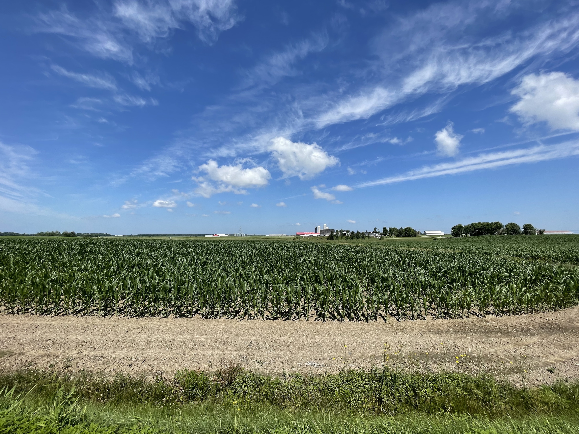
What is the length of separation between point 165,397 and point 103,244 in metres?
39.2

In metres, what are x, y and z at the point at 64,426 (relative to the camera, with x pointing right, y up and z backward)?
(-2.15, -1.99, -2.27)

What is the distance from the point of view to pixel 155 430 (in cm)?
249

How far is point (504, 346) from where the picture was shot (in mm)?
6859

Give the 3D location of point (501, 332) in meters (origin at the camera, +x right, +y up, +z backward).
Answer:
(7.01, -3.81, -7.89)

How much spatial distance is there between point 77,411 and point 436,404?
5.40 metres

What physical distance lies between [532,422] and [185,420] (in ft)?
15.0

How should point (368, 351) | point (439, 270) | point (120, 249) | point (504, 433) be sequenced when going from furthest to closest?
point (120, 249) > point (439, 270) > point (368, 351) > point (504, 433)

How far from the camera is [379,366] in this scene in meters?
5.61

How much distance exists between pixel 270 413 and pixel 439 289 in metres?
8.96

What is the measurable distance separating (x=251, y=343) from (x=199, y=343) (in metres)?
1.46

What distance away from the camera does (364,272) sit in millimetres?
14039

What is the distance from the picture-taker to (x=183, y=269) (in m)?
12.3

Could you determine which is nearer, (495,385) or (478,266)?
(495,385)

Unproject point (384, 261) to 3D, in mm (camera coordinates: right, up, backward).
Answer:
(6960, -3292, -17547)

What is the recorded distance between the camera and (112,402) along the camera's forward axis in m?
4.32

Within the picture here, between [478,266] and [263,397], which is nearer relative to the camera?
[263,397]

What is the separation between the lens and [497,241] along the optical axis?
6444 cm

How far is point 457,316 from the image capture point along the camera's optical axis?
9422 mm

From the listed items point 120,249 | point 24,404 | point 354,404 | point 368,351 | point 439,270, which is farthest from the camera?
point 120,249

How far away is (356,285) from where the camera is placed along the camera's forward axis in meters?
10.1

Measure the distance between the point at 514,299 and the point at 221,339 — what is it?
38.1 ft

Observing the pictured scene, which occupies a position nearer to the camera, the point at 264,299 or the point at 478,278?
the point at 264,299
